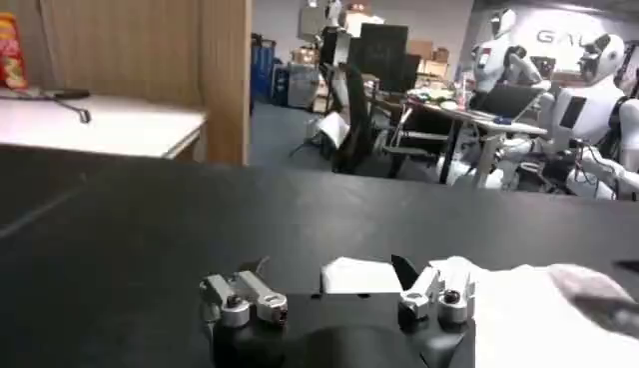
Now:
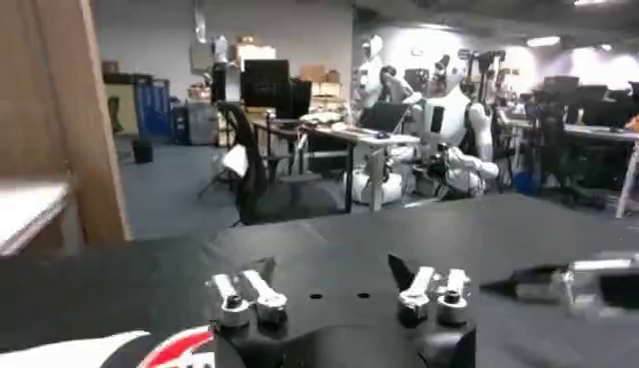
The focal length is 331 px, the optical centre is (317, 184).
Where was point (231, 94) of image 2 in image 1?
[338, 59]
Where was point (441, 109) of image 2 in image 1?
[582, 101]
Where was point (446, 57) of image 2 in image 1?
[605, 38]
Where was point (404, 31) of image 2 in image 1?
[534, 11]
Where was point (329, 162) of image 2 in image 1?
[425, 144]
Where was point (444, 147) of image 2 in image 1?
[579, 144]
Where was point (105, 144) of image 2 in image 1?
[242, 82]
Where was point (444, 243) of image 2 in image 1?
[614, 237]
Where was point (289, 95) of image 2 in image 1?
[402, 65]
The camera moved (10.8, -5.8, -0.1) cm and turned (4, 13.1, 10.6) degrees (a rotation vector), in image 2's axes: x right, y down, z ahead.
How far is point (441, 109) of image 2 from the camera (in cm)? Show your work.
Match in image 1: (582, 101)
Lens distortion: small
Corrected for the turn = (582, 101) rotated by (-4, -13.1, -10.6) degrees = (459, 100)
Shift in x = 459 − 441 = 18 px
Pixels from centre = 459 − 317 = 142 px
Depth = (focal length × move right − pixels from centre × move ahead) / shift = (331 × 10.8 − 142 × (-0.1)) / 18 = (3574.8 − (-14.2)) / 18 = 3589 / 18 = 199.4 cm
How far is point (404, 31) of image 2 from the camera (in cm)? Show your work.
Match in image 1: (534, 11)
Lens distortion: small
Corrected for the turn = (534, 11) rotated by (-4, -13.1, -10.6) degrees = (406, 29)
Shift in x = 406 − 404 = 2 px, too small to triangulate
Depth by eye ≈ 663.7 cm
